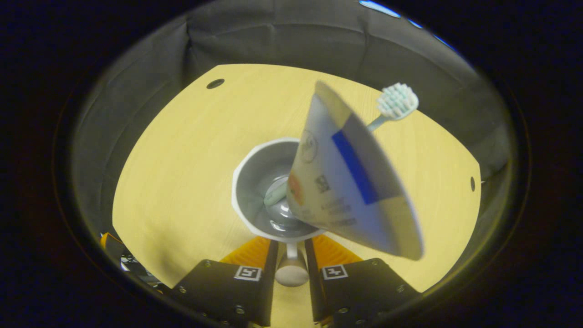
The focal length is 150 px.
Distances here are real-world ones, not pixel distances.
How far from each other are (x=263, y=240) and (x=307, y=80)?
0.33 metres

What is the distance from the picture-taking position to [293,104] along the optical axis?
0.769 feet

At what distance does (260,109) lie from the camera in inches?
9.12

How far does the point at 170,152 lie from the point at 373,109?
406 mm

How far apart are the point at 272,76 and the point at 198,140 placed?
228mm

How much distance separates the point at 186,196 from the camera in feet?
0.58

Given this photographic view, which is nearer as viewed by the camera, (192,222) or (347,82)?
(192,222)

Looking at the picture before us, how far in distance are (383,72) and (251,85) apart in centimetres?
35.5

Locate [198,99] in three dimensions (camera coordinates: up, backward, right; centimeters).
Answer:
(18.4, -25.5, -22.3)

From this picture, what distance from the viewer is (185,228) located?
6.25 inches

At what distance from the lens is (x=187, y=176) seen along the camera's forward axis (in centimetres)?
18.9

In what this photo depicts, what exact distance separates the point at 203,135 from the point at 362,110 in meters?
0.29

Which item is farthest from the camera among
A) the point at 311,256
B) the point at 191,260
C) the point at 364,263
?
the point at 191,260

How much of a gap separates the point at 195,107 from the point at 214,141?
0.14 m

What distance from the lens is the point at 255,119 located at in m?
0.22

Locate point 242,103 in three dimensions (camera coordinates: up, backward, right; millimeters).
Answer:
(139, -240, -95)

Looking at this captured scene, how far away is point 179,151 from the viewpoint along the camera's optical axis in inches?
8.09

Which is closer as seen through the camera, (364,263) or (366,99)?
(364,263)

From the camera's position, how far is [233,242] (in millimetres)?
156

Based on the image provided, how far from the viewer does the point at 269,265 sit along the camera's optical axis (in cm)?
7.7

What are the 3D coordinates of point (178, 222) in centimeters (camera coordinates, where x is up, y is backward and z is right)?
(-9.9, -16.1, -18.1)

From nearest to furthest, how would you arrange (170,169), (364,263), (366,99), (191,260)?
(364,263) < (191,260) < (170,169) < (366,99)
